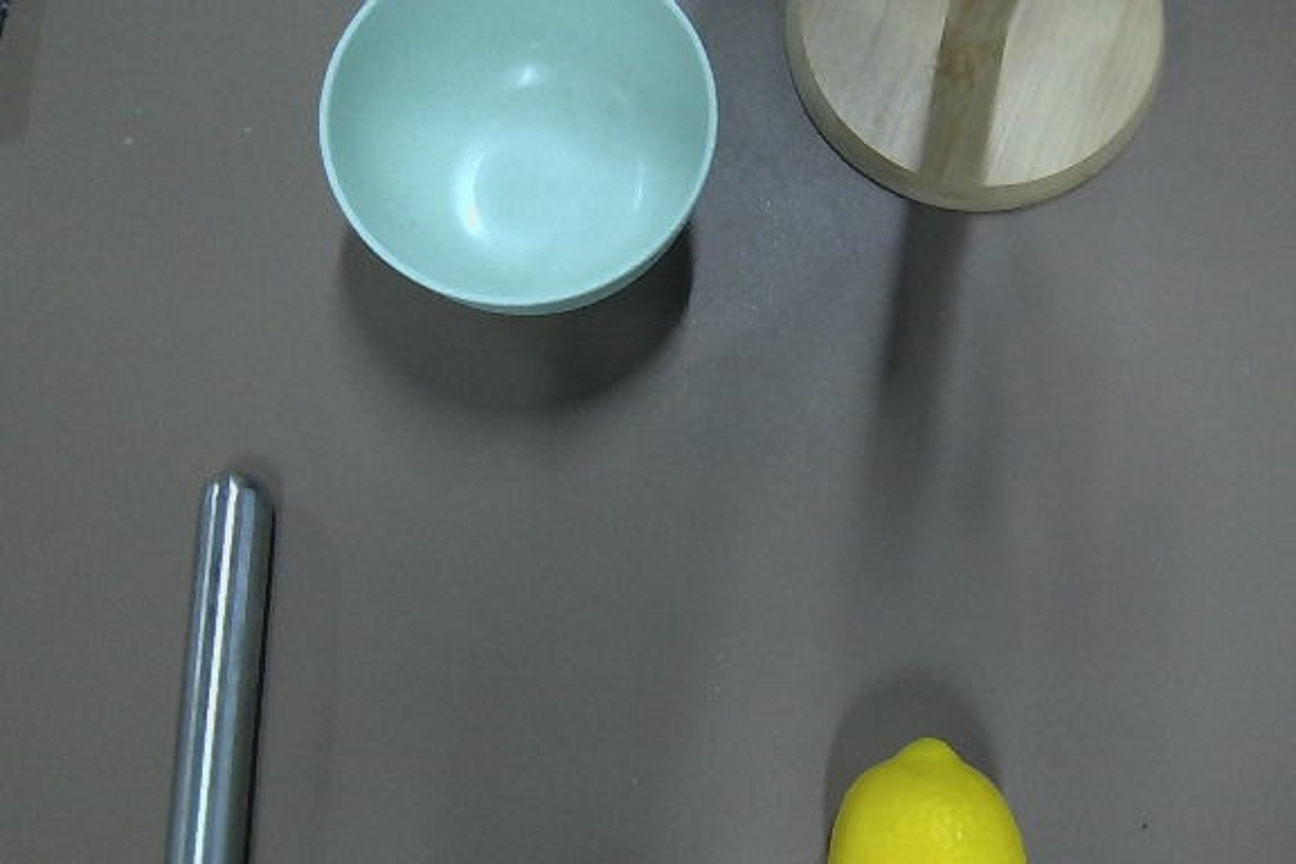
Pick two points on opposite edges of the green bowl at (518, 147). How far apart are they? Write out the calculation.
True size ~ 13.0 cm
Opposite edges: (322, 156), (712, 156)
Apparent size = 712 - 322 = 390 px
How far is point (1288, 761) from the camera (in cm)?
38.0
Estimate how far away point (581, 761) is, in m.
0.38
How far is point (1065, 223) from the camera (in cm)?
40.7
